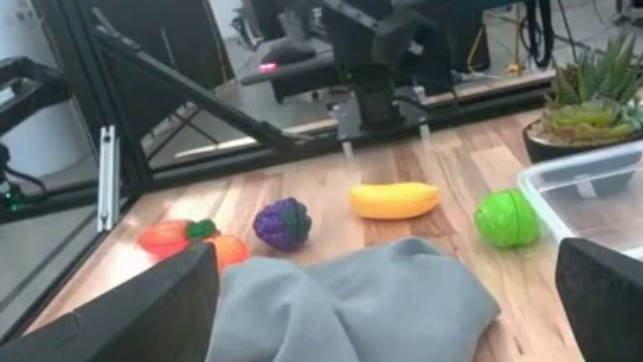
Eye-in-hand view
[request] In the camera's view, would moving the gripper a little to the left bring it sideways nearer to the green ball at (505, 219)?
[reply] no
[request] A person stands opposite the camera, facing it. Is 'reach left from the green ball' the right advice for getting the banana?
[reply] no
